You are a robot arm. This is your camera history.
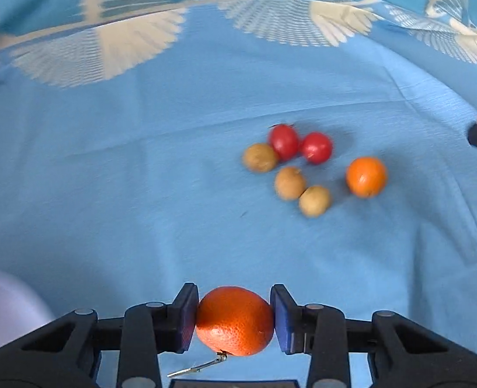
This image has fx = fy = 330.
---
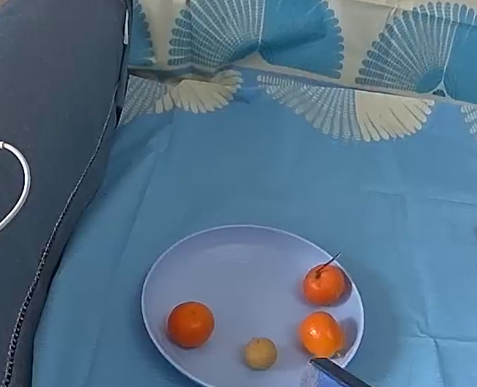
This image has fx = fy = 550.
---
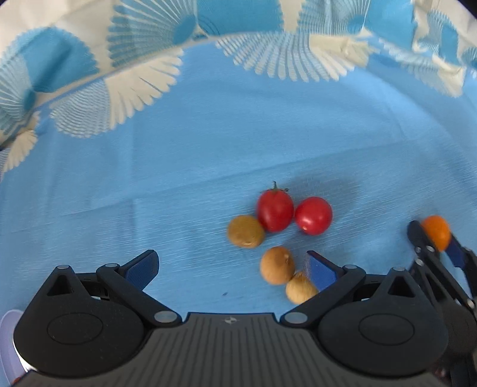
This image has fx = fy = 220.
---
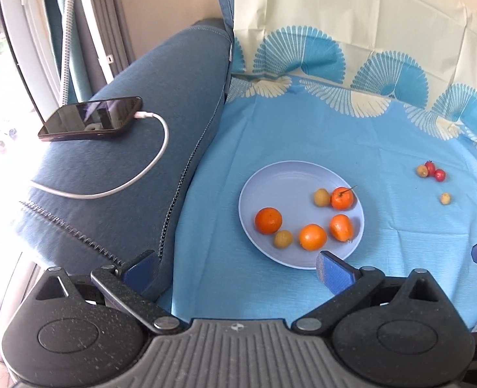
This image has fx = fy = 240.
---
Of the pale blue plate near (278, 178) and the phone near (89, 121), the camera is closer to the phone.
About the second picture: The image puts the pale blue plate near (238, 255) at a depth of 53.4 cm.
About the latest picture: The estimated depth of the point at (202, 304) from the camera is 28.5 cm.
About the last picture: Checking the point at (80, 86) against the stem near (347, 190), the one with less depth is the stem near (347, 190).
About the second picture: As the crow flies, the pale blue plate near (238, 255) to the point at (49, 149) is 21.1 cm.
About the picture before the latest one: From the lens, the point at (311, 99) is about 22.9 cm away.
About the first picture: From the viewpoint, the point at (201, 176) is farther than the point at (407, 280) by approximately 5.2 cm.
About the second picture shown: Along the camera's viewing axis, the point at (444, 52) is 79.2 cm out.
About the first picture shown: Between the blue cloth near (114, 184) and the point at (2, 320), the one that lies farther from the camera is the blue cloth near (114, 184).
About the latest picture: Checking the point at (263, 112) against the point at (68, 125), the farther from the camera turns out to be the point at (263, 112).
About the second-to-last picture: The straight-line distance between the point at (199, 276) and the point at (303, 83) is 24.6 cm.
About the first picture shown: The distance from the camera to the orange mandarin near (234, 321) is 11.8 cm.
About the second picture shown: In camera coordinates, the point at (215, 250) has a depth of 53.2 cm.
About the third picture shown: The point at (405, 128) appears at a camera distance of 20.1 cm.
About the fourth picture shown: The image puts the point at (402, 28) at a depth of 44.0 cm.
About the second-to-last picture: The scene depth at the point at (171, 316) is 6.0 cm.
